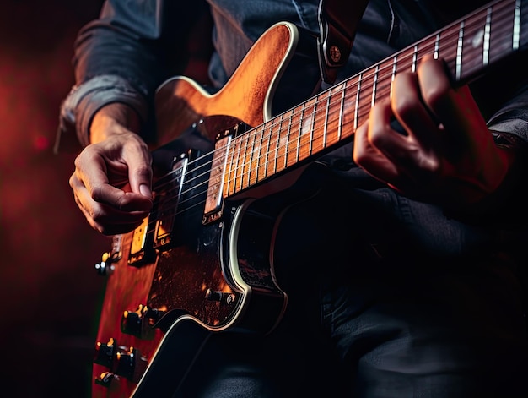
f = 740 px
**How much length does the guitar fret near column 306, row 130 have? Tell me briefly.**
Somewhere around 0.056 m.

**Which is the more distant of the light blue sleeve cuff near column 93, row 103 and the guitar fret near column 306, row 130? Tell me briefly.**
It would be the light blue sleeve cuff.

